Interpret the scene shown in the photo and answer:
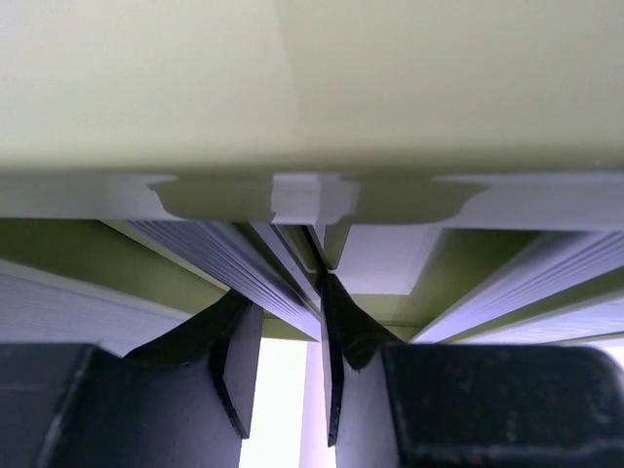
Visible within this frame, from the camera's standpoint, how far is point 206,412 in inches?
2.55

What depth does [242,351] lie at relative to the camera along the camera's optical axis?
3.77 inches

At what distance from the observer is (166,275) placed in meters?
0.15

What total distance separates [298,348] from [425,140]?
523 mm

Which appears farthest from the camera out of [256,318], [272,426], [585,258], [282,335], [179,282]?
[272,426]

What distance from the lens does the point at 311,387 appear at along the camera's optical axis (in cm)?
60.5

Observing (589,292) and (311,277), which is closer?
(589,292)

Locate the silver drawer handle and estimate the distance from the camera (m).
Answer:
[234, 258], 0.077 m

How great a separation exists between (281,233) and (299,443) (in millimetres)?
559

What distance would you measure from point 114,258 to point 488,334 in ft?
0.45

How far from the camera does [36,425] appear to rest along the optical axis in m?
0.03

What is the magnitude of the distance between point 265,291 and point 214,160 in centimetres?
6.8

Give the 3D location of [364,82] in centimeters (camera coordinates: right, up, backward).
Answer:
(0.6, 1.5, -3.8)

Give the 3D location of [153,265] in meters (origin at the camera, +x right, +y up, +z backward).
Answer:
(-0.058, -0.011, -0.146)

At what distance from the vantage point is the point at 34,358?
3.3 cm

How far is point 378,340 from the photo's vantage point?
0.08m

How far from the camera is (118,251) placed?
126 millimetres

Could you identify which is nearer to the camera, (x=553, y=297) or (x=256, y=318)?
(x=553, y=297)
